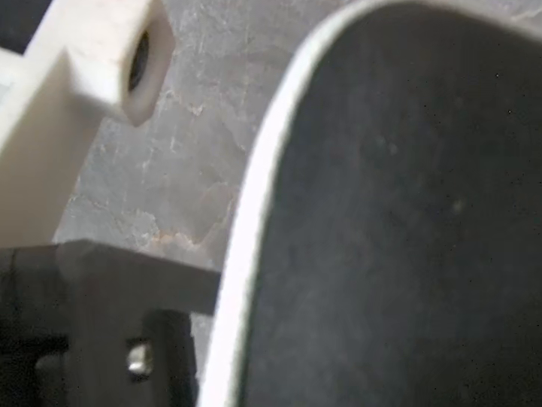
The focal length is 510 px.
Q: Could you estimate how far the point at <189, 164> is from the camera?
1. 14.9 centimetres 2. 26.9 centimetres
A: 2. 26.9 centimetres
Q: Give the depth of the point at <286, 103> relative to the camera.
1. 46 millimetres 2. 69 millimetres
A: 2. 69 millimetres
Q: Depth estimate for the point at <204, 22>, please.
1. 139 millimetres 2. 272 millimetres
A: 2. 272 millimetres
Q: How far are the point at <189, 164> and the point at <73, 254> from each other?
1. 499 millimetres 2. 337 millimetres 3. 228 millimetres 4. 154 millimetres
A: 4. 154 millimetres
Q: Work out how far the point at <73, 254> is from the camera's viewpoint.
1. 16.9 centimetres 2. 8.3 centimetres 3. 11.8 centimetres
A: 3. 11.8 centimetres
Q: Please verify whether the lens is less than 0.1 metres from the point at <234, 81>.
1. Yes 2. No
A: 2. No
